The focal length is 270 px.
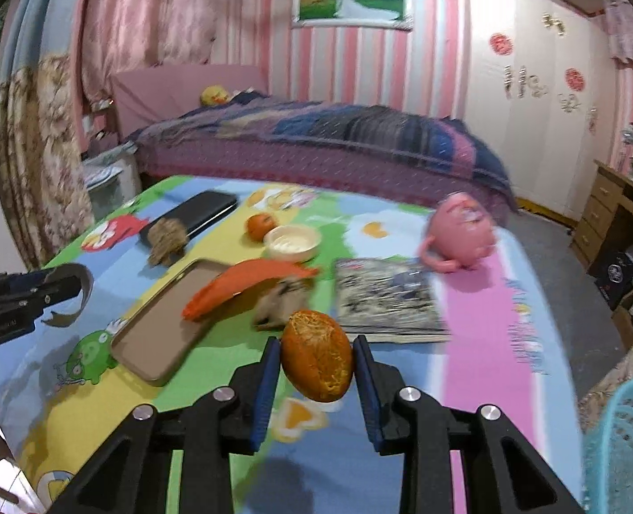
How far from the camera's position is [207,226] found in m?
0.364

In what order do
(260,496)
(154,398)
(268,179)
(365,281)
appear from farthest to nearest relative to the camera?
(268,179) → (365,281) → (154,398) → (260,496)

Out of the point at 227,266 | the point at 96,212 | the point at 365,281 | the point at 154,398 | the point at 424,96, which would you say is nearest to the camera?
the point at 154,398

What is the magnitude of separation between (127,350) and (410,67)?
10.128ft

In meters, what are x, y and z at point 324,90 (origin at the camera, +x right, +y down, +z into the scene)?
(0.086, -1.869, 2.671)

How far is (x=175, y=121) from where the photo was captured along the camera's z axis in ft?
4.929

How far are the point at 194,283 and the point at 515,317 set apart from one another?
342 millimetres

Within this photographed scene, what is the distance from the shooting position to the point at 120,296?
0.247m

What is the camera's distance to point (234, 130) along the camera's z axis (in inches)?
45.98

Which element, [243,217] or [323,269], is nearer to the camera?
[323,269]

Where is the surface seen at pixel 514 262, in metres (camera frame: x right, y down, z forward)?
(0.276, 0.004, 0.311)

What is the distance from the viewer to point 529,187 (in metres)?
1.847

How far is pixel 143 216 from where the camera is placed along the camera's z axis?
401 millimetres

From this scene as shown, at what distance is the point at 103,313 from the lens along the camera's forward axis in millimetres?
223

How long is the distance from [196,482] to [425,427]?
0.186 ft

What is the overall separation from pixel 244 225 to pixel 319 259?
0.128m

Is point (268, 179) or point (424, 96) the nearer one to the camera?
point (268, 179)

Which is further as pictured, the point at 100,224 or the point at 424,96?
the point at 424,96

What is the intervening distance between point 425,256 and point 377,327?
0.133 metres

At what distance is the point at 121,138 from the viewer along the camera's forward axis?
1.428m

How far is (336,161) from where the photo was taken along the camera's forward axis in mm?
1058

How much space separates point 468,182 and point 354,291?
34.95 inches

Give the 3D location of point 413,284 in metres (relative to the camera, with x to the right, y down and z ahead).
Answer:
(0.093, 0.026, 0.254)
